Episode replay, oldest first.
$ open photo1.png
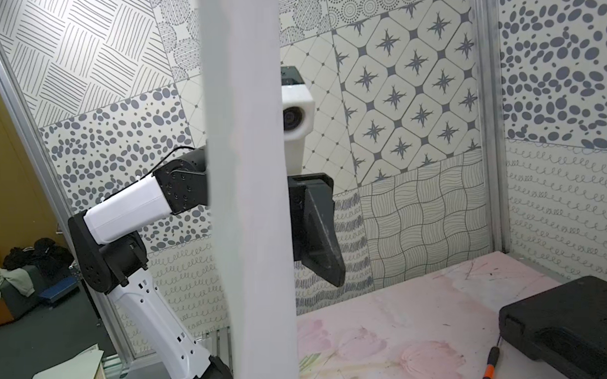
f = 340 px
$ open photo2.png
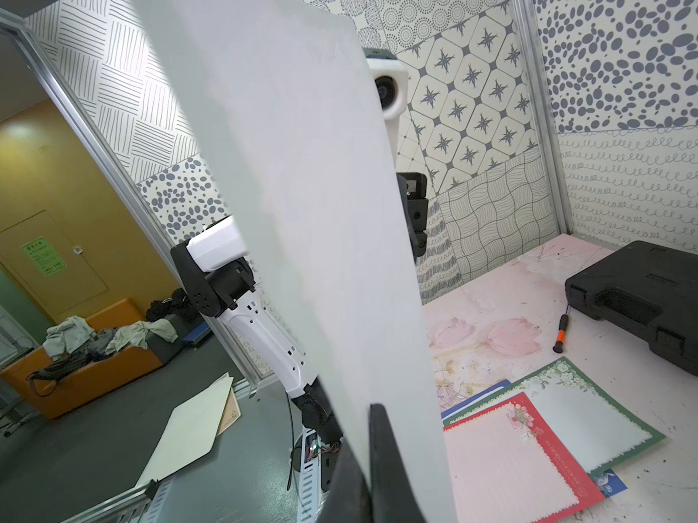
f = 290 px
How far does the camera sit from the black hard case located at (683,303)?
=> ~42.7 cm
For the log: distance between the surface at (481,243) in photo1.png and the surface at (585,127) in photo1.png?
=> ~35.7 cm
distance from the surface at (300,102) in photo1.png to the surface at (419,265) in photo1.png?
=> ~81.6 cm
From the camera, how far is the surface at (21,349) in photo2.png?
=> ~353.4 cm
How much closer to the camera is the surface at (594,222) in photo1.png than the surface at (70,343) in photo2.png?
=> 286.7 cm
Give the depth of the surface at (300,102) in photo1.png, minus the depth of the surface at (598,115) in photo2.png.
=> -36.6 cm
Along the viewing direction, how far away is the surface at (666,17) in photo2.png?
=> ~43.1 cm
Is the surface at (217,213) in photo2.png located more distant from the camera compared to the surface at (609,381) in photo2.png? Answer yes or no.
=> yes
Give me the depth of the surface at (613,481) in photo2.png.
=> ~35.9 cm
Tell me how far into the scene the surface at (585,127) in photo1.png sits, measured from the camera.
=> ~72.9 cm
